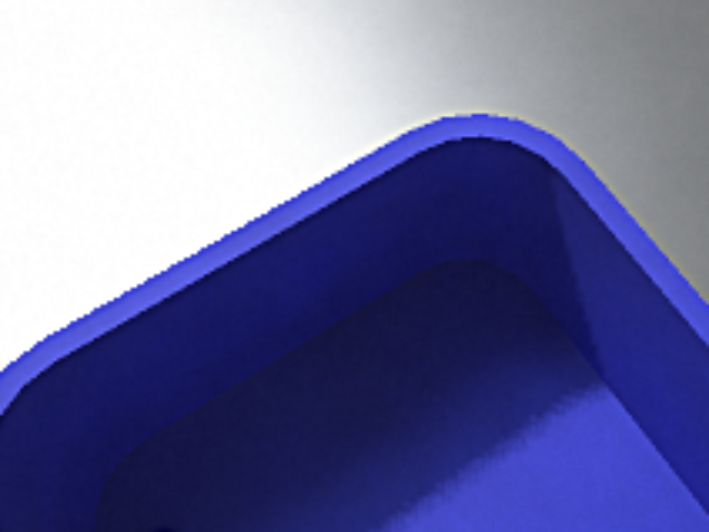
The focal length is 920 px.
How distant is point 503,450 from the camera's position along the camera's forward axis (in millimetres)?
283

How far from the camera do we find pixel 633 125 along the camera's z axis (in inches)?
13.15

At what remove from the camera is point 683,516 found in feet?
0.888

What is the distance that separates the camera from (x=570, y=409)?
0.287 m

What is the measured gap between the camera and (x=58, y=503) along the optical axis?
0.840 feet
